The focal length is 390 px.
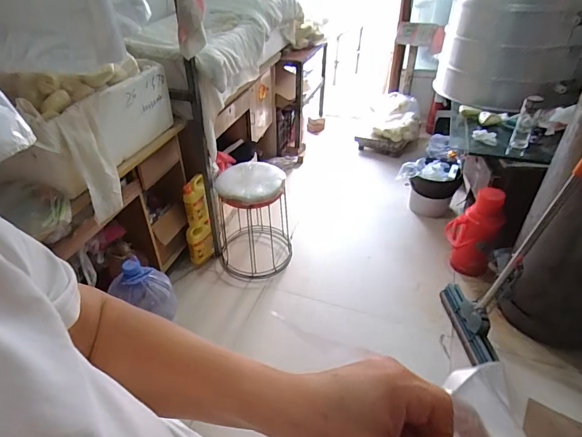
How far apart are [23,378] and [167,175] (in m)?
1.539

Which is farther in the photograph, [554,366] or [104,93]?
[554,366]

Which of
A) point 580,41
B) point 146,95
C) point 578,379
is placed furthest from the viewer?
point 580,41

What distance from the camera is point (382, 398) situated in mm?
239

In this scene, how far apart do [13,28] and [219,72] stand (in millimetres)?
723

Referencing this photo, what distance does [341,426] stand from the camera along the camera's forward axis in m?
0.236

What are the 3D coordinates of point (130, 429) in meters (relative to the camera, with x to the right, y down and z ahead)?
(-0.083, 0.109, 0.196)

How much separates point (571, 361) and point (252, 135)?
171.9 centimetres

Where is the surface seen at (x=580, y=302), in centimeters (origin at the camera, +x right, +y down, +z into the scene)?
(96.1, 28.0, 141.9)

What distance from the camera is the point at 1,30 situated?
2.524 ft

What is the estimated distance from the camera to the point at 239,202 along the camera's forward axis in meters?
1.545

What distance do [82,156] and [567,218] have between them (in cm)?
144.0

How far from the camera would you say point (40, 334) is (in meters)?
0.187

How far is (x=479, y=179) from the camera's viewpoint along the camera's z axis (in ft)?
6.326

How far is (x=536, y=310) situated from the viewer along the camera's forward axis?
1.485 meters

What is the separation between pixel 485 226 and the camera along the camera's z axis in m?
1.719

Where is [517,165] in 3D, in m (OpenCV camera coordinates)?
(0.905, -0.215, 1.684)

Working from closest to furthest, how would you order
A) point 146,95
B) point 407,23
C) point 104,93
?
point 104,93, point 146,95, point 407,23

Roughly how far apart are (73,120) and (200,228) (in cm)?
85.9

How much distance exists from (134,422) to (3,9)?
89.6 cm

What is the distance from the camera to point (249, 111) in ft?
6.821

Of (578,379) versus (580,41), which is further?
(580,41)

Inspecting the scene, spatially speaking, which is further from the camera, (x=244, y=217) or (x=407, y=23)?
(x=407, y=23)
